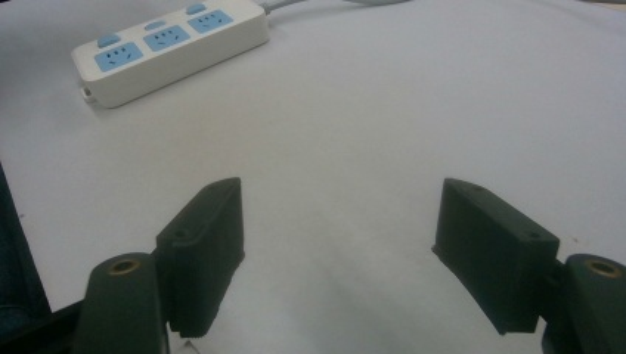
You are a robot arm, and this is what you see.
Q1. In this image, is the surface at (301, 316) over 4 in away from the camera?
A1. Yes.

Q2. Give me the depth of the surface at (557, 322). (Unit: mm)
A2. 65 mm.

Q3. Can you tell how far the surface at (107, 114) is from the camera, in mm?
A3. 257 mm.

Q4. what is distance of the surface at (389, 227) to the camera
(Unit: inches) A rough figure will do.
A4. 7 in.

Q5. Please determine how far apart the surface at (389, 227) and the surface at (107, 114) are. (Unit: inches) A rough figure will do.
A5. 9 in.

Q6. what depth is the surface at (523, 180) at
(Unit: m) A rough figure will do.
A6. 0.20 m.

